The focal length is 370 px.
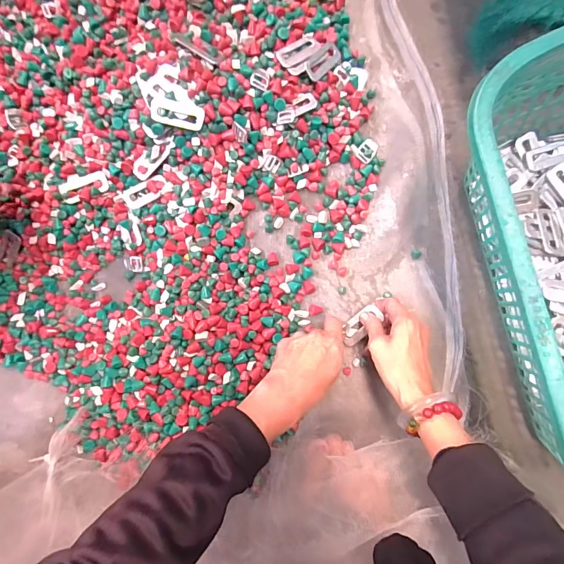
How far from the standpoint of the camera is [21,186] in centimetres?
49.3

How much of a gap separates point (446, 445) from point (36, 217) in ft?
1.81

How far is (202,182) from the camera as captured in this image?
47.3cm

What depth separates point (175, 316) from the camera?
19.22 inches

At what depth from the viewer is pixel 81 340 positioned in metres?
0.49

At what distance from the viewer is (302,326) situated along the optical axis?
0.48m

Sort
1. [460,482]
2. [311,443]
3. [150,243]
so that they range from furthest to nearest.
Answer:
[150,243], [311,443], [460,482]

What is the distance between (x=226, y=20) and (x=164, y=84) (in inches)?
4.83

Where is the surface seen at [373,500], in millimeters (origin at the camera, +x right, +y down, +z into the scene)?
(98, 233, 400)

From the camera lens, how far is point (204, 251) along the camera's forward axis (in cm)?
48.4

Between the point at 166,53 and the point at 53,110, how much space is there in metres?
0.17

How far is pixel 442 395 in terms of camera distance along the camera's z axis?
369 millimetres

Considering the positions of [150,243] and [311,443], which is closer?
[311,443]

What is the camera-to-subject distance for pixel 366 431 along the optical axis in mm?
426

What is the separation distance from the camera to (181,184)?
0.48 metres

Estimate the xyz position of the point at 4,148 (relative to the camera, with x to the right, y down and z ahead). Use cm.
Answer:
(-36.6, -17.6, 49.3)

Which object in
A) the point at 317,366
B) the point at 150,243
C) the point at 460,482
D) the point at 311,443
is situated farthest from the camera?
the point at 150,243

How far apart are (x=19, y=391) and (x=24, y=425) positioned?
4.6 cm

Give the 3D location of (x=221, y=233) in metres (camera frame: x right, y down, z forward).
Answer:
(-0.079, -0.063, 0.491)

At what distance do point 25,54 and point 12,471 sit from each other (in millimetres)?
550

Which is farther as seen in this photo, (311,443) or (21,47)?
(21,47)

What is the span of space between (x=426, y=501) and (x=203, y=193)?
1.406ft
